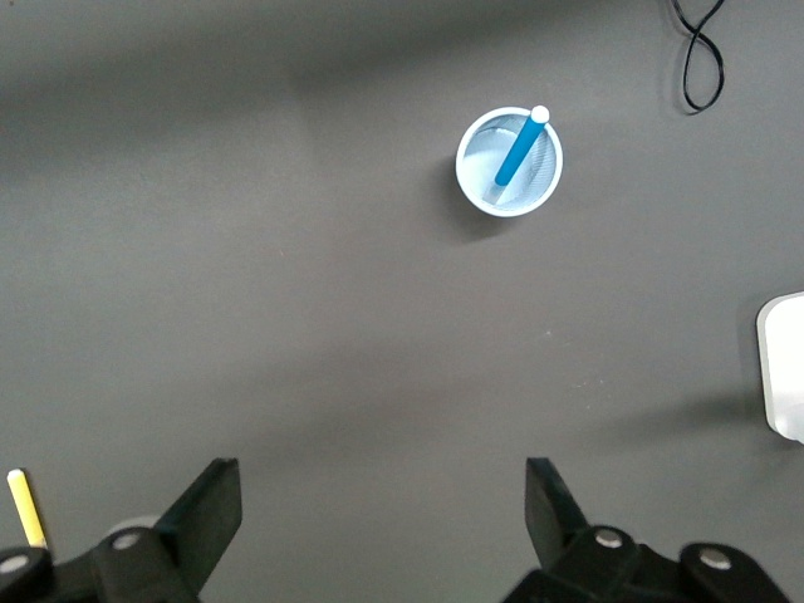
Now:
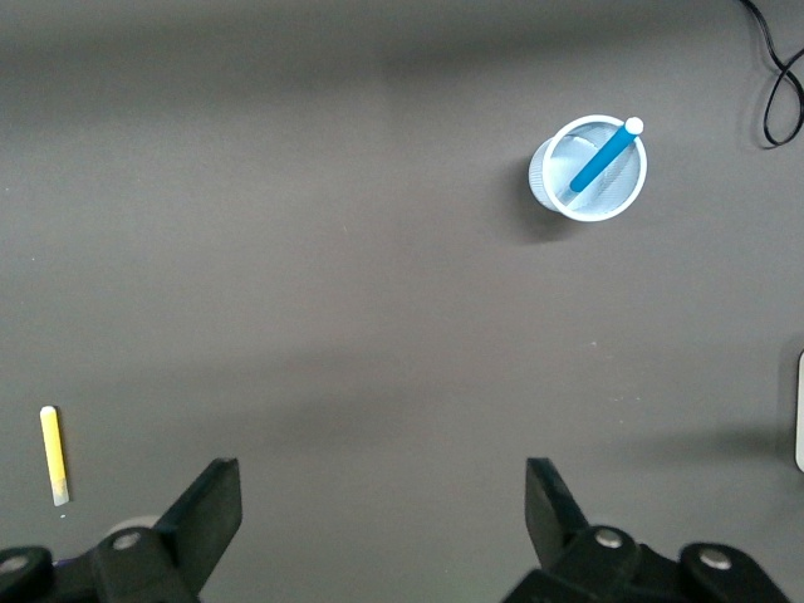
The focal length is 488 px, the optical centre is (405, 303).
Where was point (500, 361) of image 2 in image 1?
[457, 363]
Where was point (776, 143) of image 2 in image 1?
[700, 108]
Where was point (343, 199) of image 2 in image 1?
[274, 223]
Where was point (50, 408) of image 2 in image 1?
[18, 472]
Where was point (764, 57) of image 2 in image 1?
[674, 22]
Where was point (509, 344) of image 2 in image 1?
[463, 345]
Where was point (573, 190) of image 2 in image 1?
[499, 184]
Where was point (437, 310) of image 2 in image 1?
[386, 321]
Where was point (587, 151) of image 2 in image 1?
[509, 142]
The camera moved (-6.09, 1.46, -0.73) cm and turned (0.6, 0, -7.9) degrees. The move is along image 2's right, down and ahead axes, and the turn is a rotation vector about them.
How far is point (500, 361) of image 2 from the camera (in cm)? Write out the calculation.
Match in image 1: (457, 363)
Lens distortion: small
With the camera's turn undone = (457, 363) rotated by (-0.6, 0, 7.9) degrees = (448, 375)
Disparity in x = 448 - 500 = -52 px
Pixels from centre = 448 - 405 = 43 px
Depth = (focal length × move right - pixels from centre × move ahead) / disparity = (488 × (-6.09) - 43 × (-0.73)) / (-52) = (-2971.92 - (-31.39)) / (-52) = -2940.53 / (-52) = 56.5 cm
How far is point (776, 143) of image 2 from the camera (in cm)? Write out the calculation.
Match in image 1: (700, 108)
Lens distortion: small
With the camera's turn undone = (700, 108) rotated by (-0.6, 0, 7.9) degrees = (722, 156)
Disparity in x = 722 - 776 = -54 px
Pixels from centre = 722 - 405 = 317 px
Depth = (focal length × move right - pixels from centre × move ahead) / disparity = (488 × (-6.09) - 317 × (-0.73)) / (-54) = (-2971.92 - (-231.41)) / (-54) = -2740.51 / (-54) = 50.8 cm
